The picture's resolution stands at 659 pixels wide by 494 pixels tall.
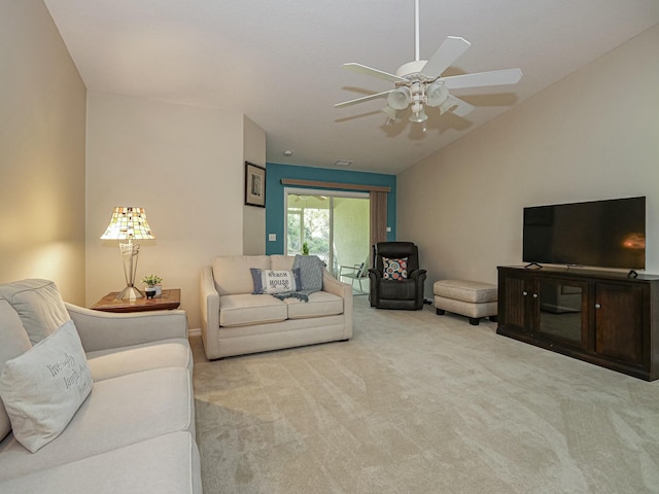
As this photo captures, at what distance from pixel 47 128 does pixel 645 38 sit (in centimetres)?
490

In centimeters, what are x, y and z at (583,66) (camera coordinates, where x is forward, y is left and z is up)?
(345, -262, 187)

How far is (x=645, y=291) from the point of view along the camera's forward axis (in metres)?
2.61

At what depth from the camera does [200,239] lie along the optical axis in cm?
384

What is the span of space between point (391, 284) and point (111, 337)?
3.81 meters

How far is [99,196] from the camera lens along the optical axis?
3.41 m

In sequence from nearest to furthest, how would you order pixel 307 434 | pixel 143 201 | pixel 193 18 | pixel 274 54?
pixel 307 434 → pixel 193 18 → pixel 274 54 → pixel 143 201

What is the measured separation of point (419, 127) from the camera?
461 cm

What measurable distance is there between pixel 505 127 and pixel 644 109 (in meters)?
1.52

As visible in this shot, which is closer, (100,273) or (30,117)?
(30,117)

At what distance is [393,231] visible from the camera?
6.74 m

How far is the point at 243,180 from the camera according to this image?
4043 millimetres

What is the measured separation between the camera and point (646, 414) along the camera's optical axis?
6.83 feet

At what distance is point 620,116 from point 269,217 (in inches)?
181

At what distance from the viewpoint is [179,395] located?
1.39 meters

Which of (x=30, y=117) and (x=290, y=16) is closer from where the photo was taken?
(x=30, y=117)

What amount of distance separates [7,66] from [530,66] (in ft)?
13.8

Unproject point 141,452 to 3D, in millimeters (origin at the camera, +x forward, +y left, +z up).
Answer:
(1008, 567, -619)

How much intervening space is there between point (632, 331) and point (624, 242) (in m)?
0.77

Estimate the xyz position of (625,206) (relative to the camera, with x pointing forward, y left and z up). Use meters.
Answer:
(2.92, -2.58, 0.35)

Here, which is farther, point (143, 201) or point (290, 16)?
point (143, 201)

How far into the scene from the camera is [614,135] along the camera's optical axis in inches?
127

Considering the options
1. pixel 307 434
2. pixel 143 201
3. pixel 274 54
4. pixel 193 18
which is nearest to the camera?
pixel 307 434
